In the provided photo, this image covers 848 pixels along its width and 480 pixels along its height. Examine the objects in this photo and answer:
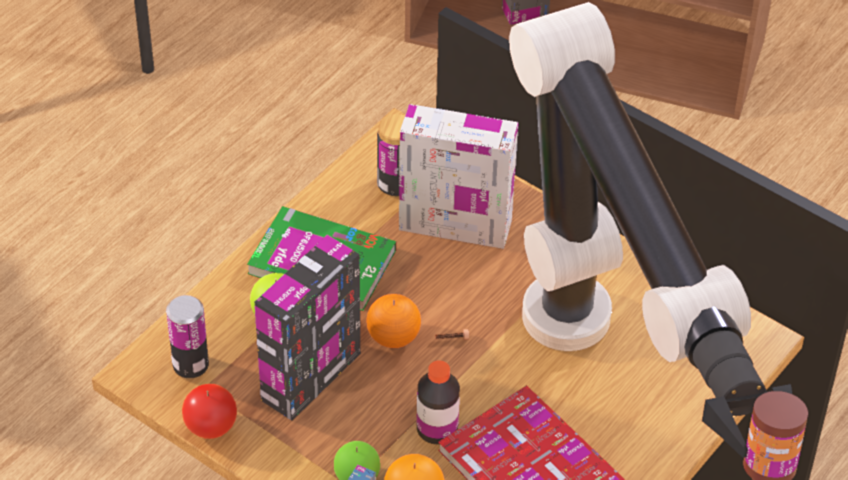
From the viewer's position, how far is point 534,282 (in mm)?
3235

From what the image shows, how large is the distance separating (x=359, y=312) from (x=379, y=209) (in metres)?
0.31

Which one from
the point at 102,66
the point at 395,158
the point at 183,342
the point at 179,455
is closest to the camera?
the point at 183,342

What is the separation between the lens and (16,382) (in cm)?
417.8

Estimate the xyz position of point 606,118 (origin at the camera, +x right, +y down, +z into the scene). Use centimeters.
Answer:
(24.2, -16.1, 287.0)

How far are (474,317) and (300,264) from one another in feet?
1.15

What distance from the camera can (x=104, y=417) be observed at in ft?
13.54

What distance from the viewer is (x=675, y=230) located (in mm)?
2854

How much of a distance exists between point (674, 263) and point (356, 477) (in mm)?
518

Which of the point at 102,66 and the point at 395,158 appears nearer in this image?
the point at 395,158

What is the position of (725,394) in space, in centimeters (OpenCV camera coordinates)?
(38.1, 19.5, 273.5)

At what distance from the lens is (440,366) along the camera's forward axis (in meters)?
3.00

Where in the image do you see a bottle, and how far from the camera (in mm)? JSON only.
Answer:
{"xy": [437, 403], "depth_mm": 3006}

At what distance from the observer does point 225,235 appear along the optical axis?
14.558 ft

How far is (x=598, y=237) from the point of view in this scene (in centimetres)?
307.2

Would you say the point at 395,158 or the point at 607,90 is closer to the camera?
the point at 607,90

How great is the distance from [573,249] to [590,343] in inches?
7.58

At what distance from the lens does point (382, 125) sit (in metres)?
3.31
